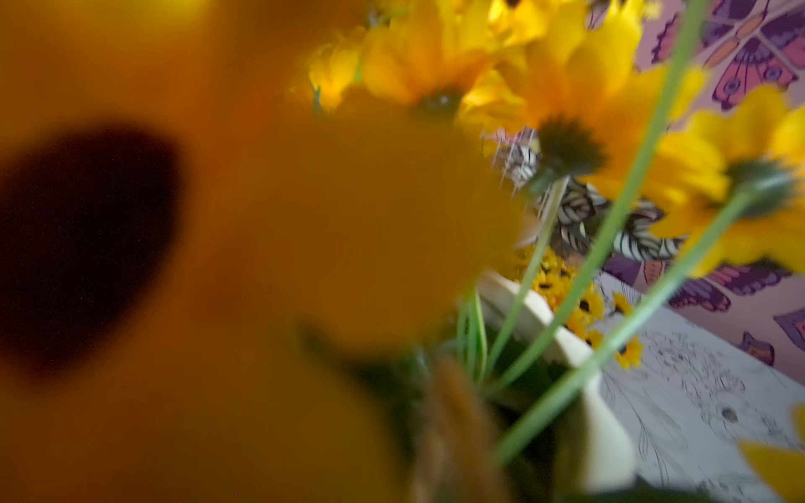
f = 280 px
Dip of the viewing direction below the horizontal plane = 33 degrees
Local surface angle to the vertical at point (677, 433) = 90 degrees
